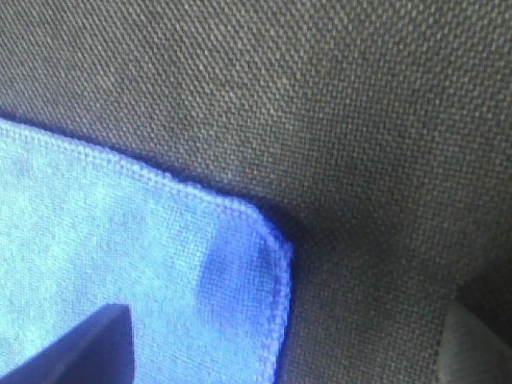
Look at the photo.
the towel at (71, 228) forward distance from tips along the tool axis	5 cm
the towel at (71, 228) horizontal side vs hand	Left
